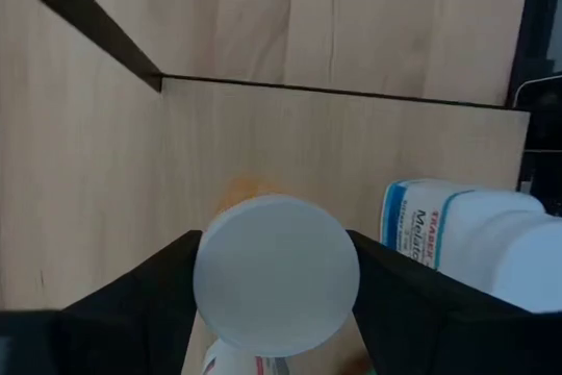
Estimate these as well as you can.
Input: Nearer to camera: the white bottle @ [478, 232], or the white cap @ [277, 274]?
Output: the white cap
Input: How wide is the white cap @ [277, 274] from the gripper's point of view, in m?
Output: 0.044 metres
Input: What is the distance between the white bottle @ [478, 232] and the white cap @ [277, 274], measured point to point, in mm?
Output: 76 millimetres
